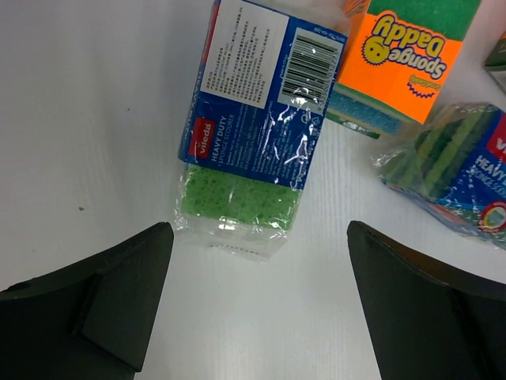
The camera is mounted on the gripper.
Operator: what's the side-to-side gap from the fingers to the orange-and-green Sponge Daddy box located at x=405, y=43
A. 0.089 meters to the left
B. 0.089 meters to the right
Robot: B
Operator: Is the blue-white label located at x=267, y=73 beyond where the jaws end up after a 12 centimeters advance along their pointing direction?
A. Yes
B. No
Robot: B
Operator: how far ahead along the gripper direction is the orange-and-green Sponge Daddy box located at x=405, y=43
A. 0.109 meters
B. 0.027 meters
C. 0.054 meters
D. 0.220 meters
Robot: A
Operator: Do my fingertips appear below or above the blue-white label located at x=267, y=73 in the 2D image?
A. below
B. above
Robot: A
